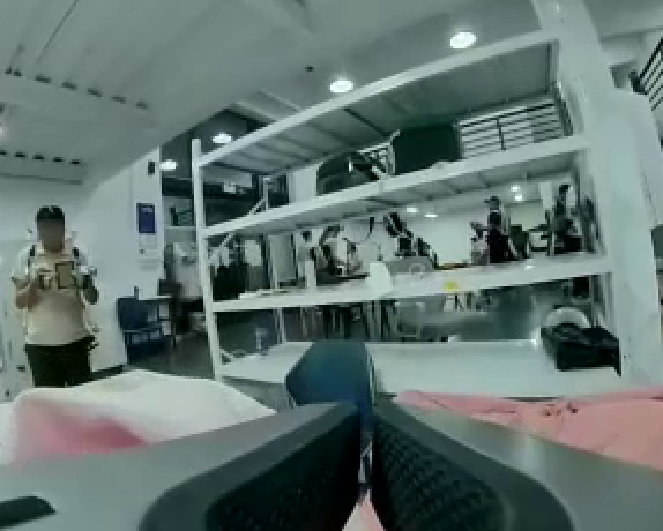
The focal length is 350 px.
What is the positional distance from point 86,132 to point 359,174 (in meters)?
3.31

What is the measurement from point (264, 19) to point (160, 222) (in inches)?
158.37

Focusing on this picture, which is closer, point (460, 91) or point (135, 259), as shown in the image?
point (460, 91)

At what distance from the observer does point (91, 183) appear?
4.17 m

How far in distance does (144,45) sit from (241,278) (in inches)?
176.89

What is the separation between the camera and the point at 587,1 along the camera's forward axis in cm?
426.0

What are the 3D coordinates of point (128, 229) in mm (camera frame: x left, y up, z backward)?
(2977, 485, -4810)

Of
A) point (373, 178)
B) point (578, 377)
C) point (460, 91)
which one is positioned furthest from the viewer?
point (373, 178)

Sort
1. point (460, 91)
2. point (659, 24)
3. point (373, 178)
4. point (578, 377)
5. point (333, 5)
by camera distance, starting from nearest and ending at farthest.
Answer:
point (578, 377)
point (460, 91)
point (373, 178)
point (333, 5)
point (659, 24)

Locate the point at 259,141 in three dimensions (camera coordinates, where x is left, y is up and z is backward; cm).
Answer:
(37.3, 62.2, -170.7)

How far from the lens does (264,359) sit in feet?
6.66

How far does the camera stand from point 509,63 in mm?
1114

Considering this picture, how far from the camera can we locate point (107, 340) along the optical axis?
4205 mm

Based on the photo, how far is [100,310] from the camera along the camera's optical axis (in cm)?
419.4

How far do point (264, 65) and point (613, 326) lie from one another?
2.66 meters

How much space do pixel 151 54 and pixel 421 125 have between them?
2212 mm

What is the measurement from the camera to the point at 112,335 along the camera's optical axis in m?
4.27

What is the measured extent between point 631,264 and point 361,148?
1.57 meters

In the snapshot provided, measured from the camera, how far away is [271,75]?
2.38 metres

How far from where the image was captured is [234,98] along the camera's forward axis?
2628mm

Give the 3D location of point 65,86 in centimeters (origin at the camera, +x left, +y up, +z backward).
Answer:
(224.2, 141.8, -235.8)

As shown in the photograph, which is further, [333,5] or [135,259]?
[135,259]

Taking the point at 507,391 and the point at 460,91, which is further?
the point at 460,91
